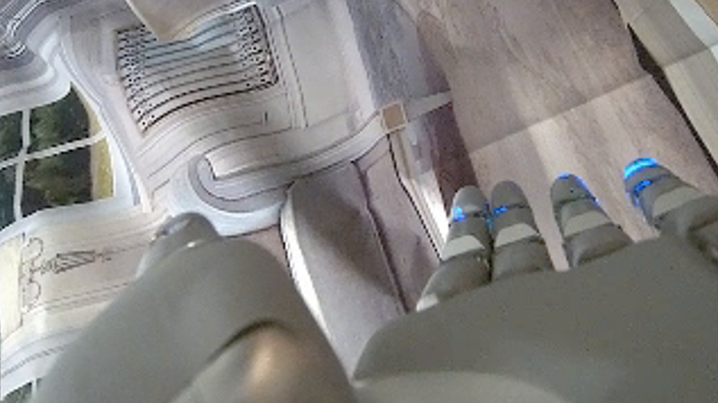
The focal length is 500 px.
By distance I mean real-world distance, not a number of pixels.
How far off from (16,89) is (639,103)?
0.827m

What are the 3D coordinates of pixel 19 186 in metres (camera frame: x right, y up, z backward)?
(-0.455, 0.022, -0.700)

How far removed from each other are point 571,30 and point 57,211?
65.0 cm

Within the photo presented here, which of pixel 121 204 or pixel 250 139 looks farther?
pixel 121 204

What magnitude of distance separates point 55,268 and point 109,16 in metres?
0.296

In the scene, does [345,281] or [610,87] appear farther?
[345,281]

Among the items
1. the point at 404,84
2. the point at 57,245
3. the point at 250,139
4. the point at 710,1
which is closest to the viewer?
the point at 710,1

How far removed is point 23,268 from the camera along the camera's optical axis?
0.657m

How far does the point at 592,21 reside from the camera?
0.440 meters

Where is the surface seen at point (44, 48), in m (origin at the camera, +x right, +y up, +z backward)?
(-0.424, 0.193, -0.684)

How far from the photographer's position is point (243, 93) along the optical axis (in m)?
0.577

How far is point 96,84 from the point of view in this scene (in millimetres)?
636

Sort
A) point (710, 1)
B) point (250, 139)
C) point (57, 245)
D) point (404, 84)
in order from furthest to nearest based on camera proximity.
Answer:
point (57, 245)
point (250, 139)
point (404, 84)
point (710, 1)

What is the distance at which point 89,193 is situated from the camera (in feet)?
2.259

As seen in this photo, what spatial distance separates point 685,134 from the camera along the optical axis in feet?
1.227

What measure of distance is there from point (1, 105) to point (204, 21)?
1.229 ft

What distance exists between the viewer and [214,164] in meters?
0.551

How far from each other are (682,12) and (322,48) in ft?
1.157

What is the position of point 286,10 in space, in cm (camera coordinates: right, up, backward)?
(-8.5, 20.9, -58.0)

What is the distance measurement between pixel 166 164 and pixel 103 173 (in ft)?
0.524

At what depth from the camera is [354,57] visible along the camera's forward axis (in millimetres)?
534

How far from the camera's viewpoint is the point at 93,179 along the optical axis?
69.6 centimetres
